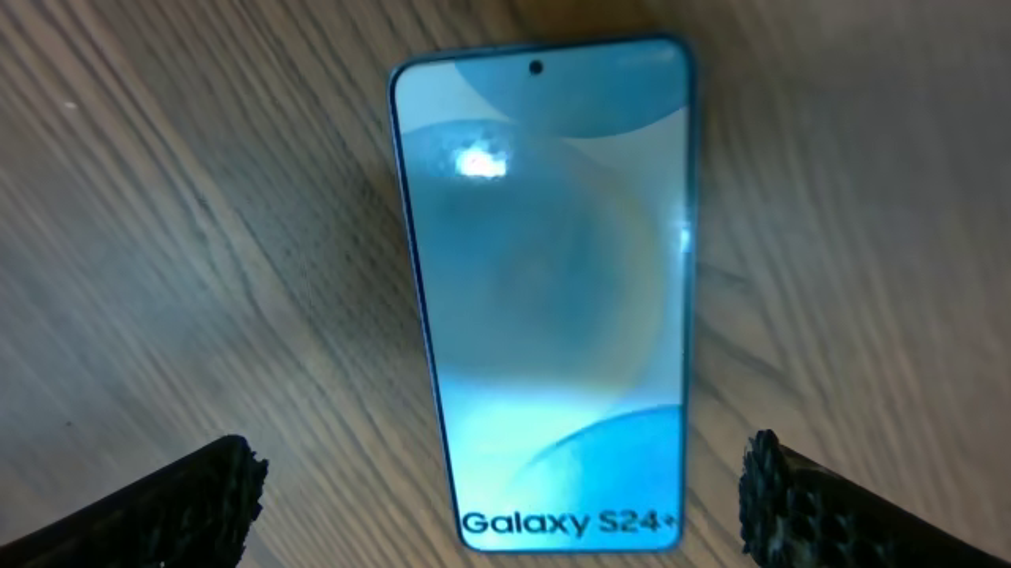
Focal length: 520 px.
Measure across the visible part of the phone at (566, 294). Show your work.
Physical size ≈ 7.6 cm
Edge pixels: (419, 298), (691, 292)
Apparent size = √((691 - 419)² + (298 - 292)²) = 272 px
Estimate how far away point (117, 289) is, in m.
0.162
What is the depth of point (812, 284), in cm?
14.7
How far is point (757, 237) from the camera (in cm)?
14.4
